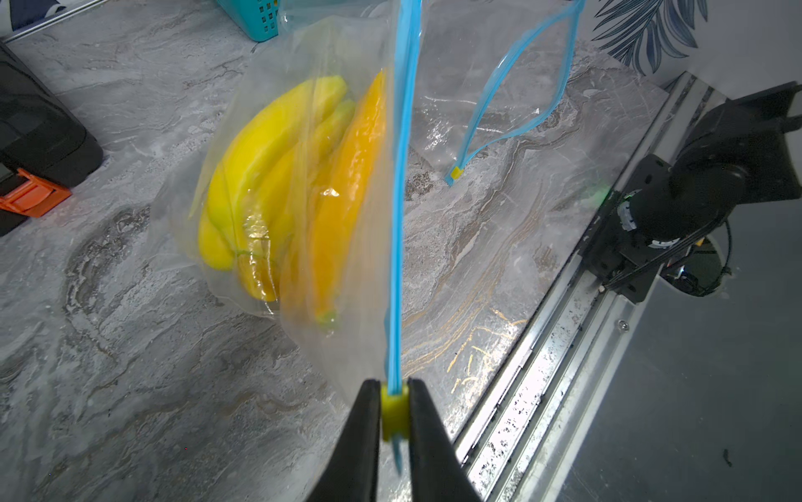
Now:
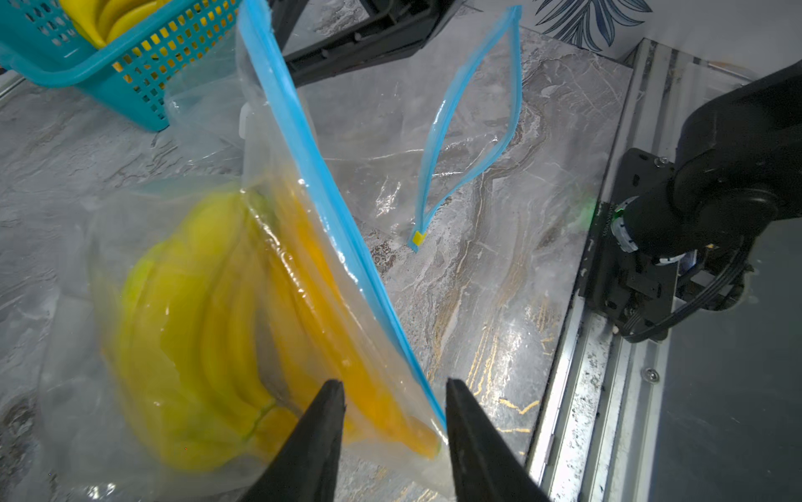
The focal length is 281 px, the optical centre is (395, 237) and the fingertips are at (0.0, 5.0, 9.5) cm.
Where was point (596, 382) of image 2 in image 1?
[576, 320]
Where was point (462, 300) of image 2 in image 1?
[480, 232]
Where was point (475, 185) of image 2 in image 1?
[510, 149]
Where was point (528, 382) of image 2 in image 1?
[520, 304]
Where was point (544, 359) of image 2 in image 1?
[538, 292]
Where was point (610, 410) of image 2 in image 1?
[583, 342]
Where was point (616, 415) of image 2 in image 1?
[586, 347]
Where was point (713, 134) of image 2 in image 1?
[716, 123]
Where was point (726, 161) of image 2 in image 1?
[719, 141]
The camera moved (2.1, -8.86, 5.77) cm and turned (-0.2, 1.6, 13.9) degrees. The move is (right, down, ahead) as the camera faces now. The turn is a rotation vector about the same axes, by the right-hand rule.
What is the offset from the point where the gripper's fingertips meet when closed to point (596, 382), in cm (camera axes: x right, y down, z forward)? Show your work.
Match in image 1: (576, 320)
Lens distortion: small
Without the rotation = (576, 320) rotated by (0.2, -1.6, -13.9) degrees = (579, 273)
Disparity in y = 273 - 382 = -109 px
Pixels from centre = 273 - 237 = 36 px
Depth = (focal length * move down - pixels from centre * move ahead) / disparity = (281 * (-8.86) - 36 * 5.77) / (-109) = (-2489.66 - 207.72) / (-109) = -2697.38 / (-109) = 24.7 cm
Right of the camera ~ 17.7 cm
Down from the camera ~ 12.1 cm
Offset = (right, down, depth) - fingertips = (17.7, 12.1, 24.7) - (0.0, 5.0, 9.5) = (17.7, 7.1, 15.2) cm
Would the fingertips close on that exact spot? no
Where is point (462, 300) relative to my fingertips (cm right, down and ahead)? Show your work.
Match in image 1: (480, 232)
Lens distortion: small
Without the rotation = (480, 232) rotated by (0.2, -1.6, -13.9) degrees = (468, 212)
Disparity in y = 212 - 300 = -88 px
Pixels from centre = 212 - 237 = -25 px
Depth = (focal length * move down - pixels from centre * move ahead) / disparity = (281 * (-8.86) - (-25) * 5.77) / (-88) = (-2489.66 - (-144.25)) / (-88) = -2345.41 / (-88) = 26.7 cm
Right of the camera ~ 6.4 cm
Down from the camera ~ 5.6 cm
Offset = (right, down, depth) - fingertips = (6.4, 5.6, 26.7) - (0.0, 5.0, 9.5) = (6.4, 0.6, 17.2) cm
Would the fingertips close on that exact spot? no
